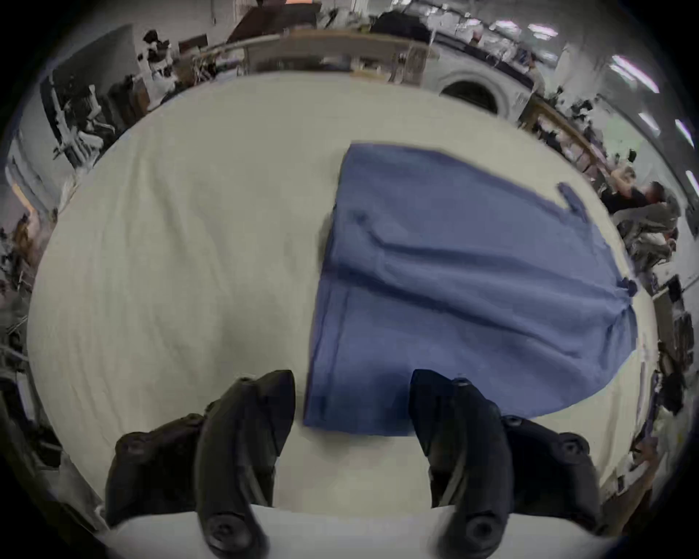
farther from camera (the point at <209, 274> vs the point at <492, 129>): The point at <492, 129>
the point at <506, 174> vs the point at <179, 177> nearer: The point at <179, 177>
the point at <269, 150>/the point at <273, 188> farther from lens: The point at <269, 150>
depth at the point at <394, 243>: 0.159 m
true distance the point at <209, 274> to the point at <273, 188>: 0.098 m
